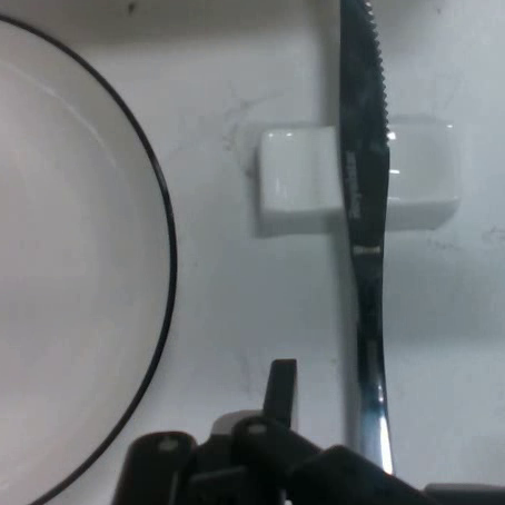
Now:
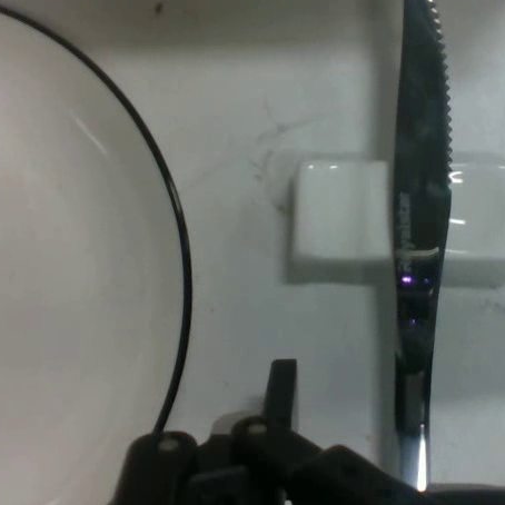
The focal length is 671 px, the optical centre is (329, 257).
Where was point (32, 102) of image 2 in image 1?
[28, 95]
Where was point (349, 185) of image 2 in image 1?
[304, 148]
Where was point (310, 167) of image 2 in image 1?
[270, 135]
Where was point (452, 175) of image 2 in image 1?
[389, 134]
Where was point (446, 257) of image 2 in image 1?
[389, 205]
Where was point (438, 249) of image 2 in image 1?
[382, 200]
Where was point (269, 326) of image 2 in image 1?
[245, 274]
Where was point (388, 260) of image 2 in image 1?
[341, 212]
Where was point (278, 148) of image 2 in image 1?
[243, 122]
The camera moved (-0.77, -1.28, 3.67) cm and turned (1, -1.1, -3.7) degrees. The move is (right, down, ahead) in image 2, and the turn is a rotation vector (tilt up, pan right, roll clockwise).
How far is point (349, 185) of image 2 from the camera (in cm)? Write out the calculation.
In image 1: (304, 148)
Lens distortion: small
Without the rotation = (304, 148) rotated by (-1, 1.1, 3.7) degrees = (324, 159)
Shift in y = 159 - 185 = -26 px
Pixels from centre = 159 - 257 = -98 px
Depth = (focal length * move down - pixels from centre * move ahead) / shift = (671 * (-1.28) - (-98) * 3.67) / (-26) = (-858.88 - (-359.66)) / (-26) = -499.22 / (-26) = 19.2 cm
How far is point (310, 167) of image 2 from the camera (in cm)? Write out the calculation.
In image 1: (270, 135)
Lens distortion: small
Without the rotation = (270, 135) rotated by (-1, 1.1, 3.7) degrees = (291, 144)
Shift in y = 144 - 167 = -23 px
Pixels from centre = 144 - 257 = -113 px
Depth = (focal length * move down - pixels from centre * move ahead) / shift = (671 * (-1.28) - (-113) * 3.67) / (-23) = (-858.88 - (-414.71)) / (-23) = -444.17 / (-23) = 19.3 cm
